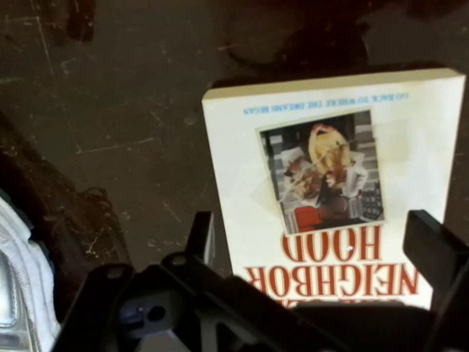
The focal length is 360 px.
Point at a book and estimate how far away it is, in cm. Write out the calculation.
Pixel: (331, 147)
Endpoints: (221, 205), (448, 186)
Span in the image = sqrt((448 - 221)^2 + (205 - 186)^2) = 228 px
True span: about 10.4 cm
Distance = focal length * true span / span in the image = 360 * 10.4 / 228 = 16.4 cm
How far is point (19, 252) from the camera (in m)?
0.211
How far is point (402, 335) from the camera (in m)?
0.085
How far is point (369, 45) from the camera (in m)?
0.152
